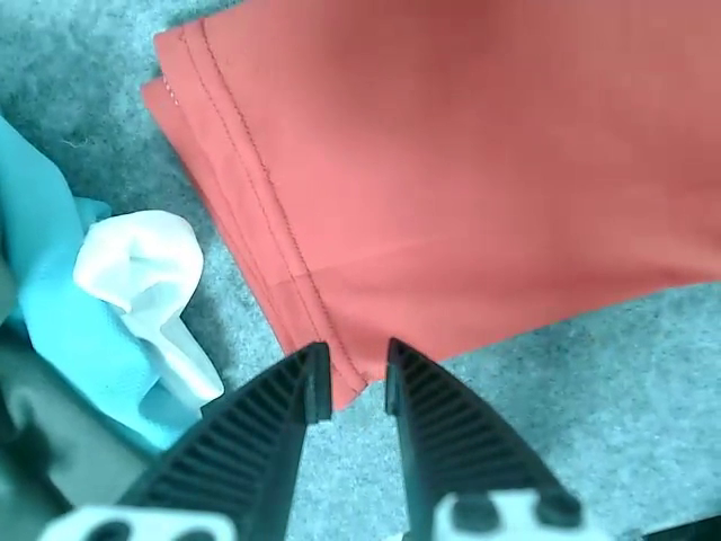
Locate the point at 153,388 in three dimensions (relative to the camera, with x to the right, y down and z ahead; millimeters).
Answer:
(-76, 43, 189)

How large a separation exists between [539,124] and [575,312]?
0.270 feet

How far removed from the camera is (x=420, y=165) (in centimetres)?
19.7

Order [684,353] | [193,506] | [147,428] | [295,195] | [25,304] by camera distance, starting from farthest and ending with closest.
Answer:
[684,353] → [295,195] → [147,428] → [25,304] → [193,506]

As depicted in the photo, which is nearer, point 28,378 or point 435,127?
point 28,378

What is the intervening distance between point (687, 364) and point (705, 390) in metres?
0.018

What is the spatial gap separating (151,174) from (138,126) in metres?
0.018

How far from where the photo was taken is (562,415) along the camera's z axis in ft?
0.784

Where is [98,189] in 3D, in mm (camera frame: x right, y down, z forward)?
(-101, -32, 198)

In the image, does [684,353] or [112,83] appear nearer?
[112,83]

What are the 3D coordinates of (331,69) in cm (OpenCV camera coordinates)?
(-1.0, -7.3, 18.5)

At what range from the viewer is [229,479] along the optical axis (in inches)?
3.44

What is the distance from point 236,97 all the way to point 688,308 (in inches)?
8.11

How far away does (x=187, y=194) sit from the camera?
20.1 cm

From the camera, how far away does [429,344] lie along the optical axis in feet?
0.738

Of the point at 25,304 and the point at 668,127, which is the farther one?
the point at 668,127

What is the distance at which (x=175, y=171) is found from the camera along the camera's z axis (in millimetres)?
197

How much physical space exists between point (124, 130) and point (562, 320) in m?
0.194

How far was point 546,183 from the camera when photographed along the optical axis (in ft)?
0.655

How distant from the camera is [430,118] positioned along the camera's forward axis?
0.191 m

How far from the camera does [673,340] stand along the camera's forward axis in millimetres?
225

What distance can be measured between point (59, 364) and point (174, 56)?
4.37 inches

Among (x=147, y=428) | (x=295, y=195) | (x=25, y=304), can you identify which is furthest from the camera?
(x=295, y=195)
